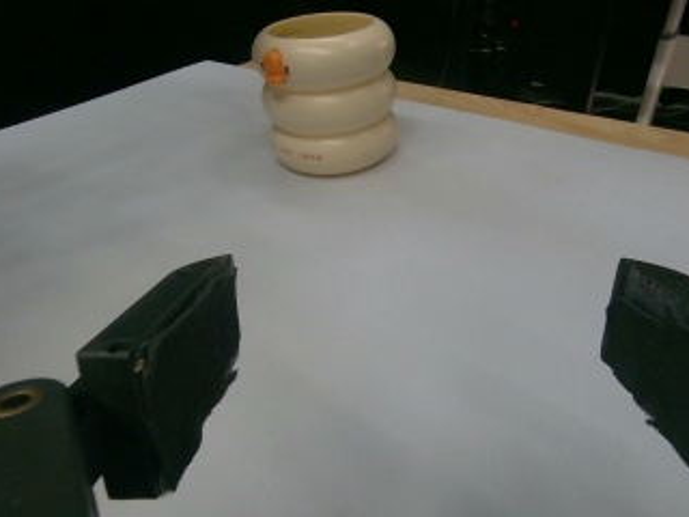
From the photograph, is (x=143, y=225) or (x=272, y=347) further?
(x=143, y=225)

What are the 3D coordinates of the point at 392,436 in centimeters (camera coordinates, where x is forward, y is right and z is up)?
(18.7, 2.0, -7.1)

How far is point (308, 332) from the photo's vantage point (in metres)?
0.236

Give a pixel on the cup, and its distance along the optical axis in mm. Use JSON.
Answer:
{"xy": [328, 91], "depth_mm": 317}

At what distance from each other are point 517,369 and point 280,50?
24.2cm

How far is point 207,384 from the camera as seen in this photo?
0.267ft

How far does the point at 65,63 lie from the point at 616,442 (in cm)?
86.0

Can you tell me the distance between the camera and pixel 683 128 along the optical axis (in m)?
1.596

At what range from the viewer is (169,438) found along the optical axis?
70mm

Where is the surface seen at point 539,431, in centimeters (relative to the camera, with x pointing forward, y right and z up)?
(18.0, 7.7, -6.8)

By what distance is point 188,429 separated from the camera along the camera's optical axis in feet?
0.247

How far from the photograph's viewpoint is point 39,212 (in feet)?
1.198

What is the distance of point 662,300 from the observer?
75 mm

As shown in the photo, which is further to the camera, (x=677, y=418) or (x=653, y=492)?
(x=653, y=492)

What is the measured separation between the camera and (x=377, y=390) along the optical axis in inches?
8.03

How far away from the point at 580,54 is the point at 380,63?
153.9 centimetres

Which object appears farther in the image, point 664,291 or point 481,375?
point 481,375

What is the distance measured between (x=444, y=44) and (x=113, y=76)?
1.039 m
